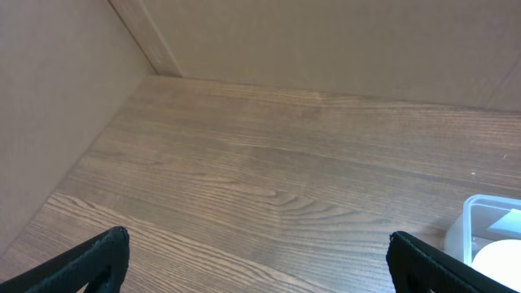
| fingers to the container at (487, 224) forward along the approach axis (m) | 0.186 |
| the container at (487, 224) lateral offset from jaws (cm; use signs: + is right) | +28.8 |
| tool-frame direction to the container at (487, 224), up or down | down |
